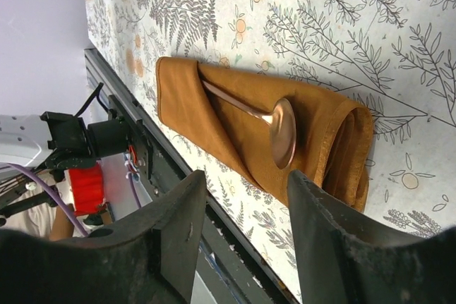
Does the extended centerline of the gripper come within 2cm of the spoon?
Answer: No.
